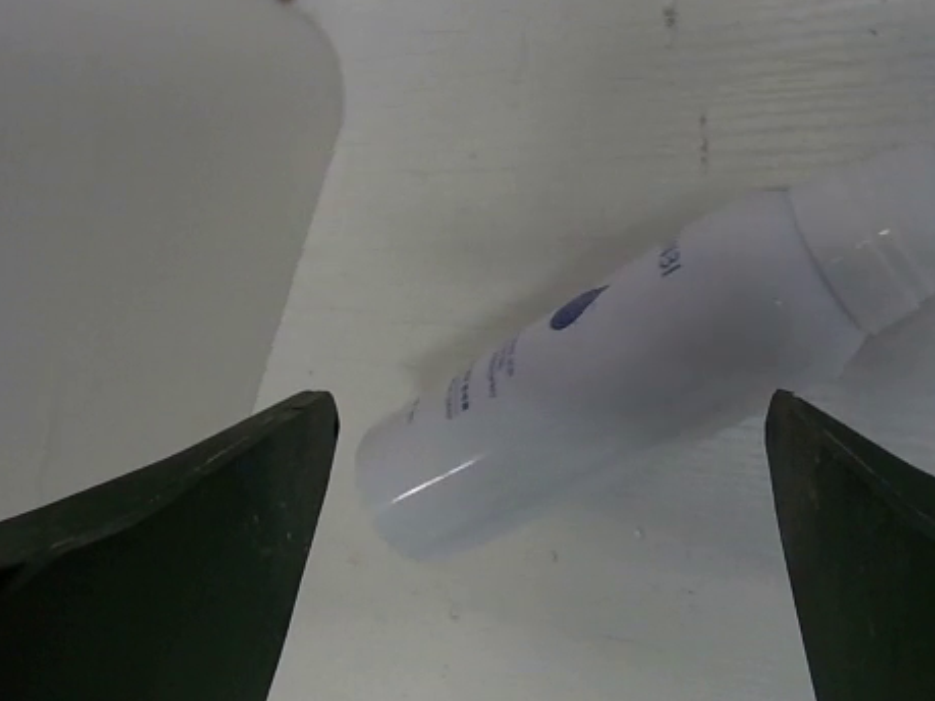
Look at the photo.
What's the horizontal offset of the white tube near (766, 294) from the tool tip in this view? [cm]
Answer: right: 4.2 centimeters
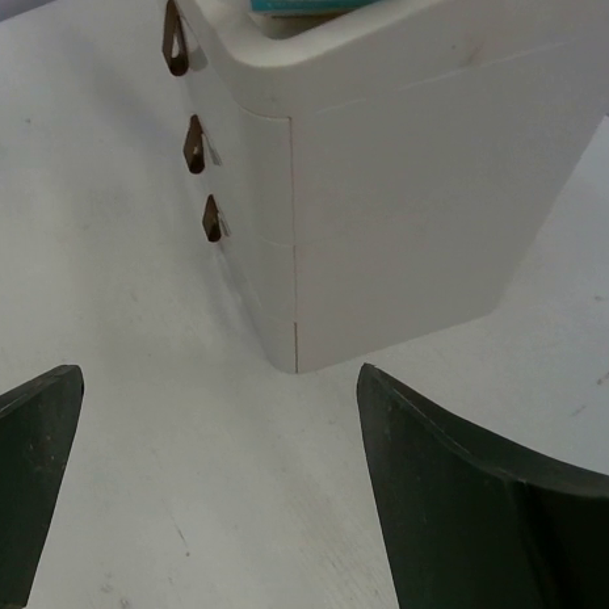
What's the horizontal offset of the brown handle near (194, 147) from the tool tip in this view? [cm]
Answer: left: 2.7 centimeters
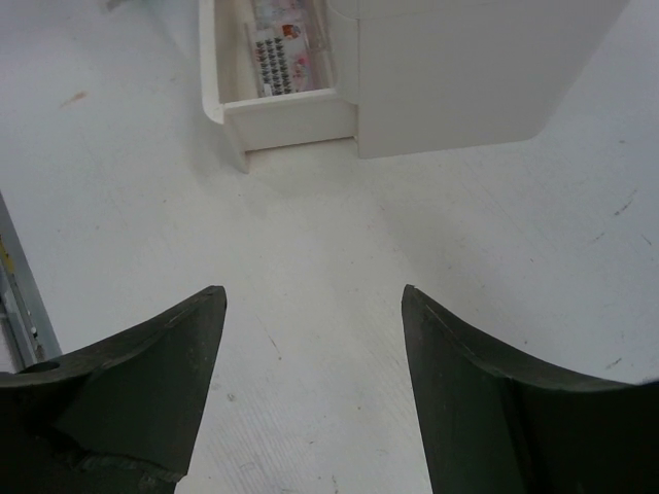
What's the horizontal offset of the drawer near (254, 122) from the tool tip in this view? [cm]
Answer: left: 5.8 centimeters
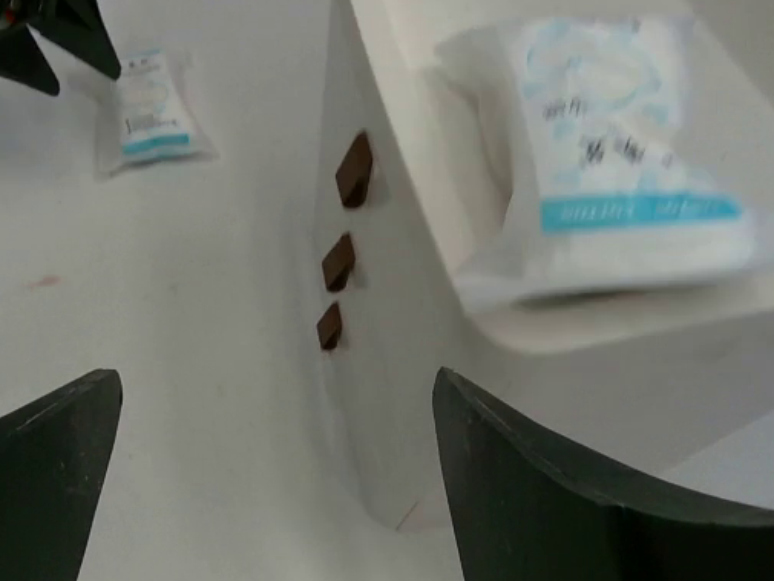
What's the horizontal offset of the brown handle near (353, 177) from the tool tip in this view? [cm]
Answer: right: 3.1 centimeters
